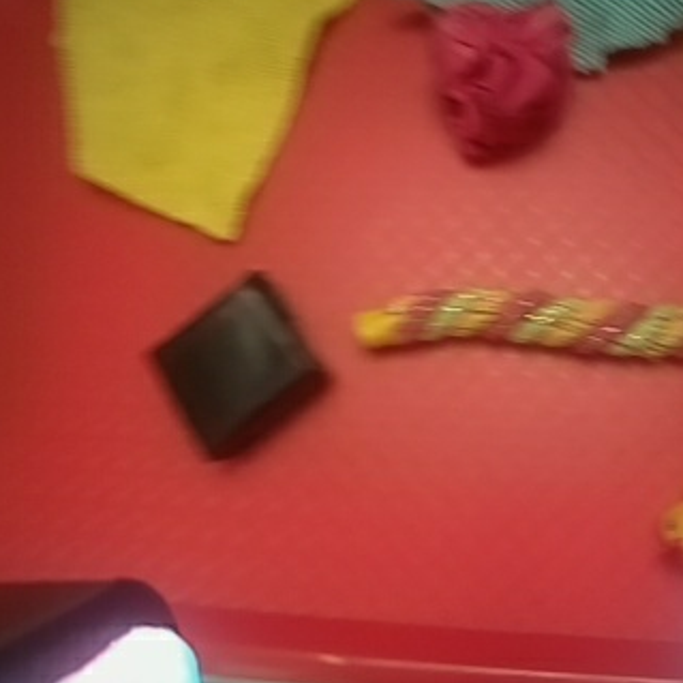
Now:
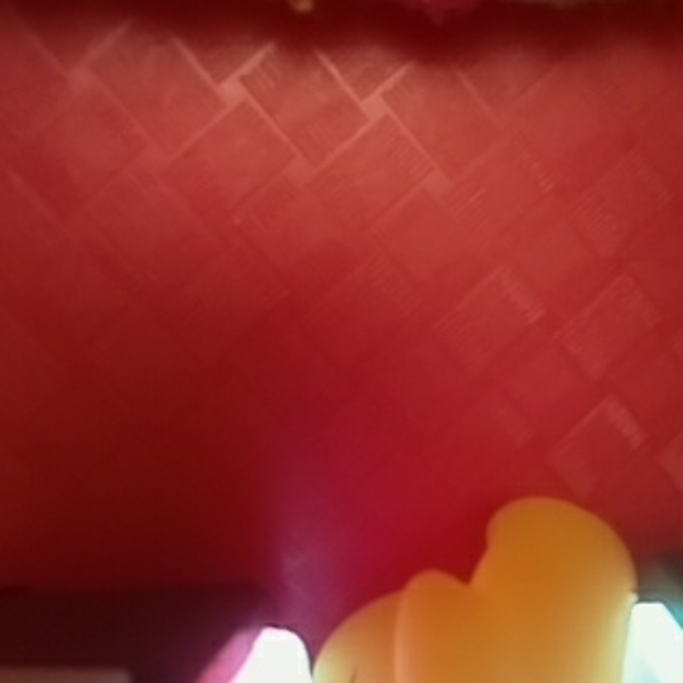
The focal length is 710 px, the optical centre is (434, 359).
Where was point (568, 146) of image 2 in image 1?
out of view
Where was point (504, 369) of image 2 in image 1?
out of view
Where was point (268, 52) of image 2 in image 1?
[642, 368]
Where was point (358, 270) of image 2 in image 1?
[667, 419]
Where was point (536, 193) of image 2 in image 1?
out of view
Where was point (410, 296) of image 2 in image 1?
[681, 426]
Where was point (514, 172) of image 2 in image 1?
out of view
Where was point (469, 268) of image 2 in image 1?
out of view
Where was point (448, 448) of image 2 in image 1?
out of view
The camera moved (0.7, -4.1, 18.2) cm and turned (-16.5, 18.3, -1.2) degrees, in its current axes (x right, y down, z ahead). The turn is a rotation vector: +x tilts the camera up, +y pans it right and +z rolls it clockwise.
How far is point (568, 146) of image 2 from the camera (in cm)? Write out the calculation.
Match in image 1: out of view, so can't triangulate
Estimated depth ≈ 6.2 cm
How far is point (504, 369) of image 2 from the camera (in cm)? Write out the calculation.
Match in image 1: out of view, so can't triangulate
Estimated depth ≈ 6.4 cm
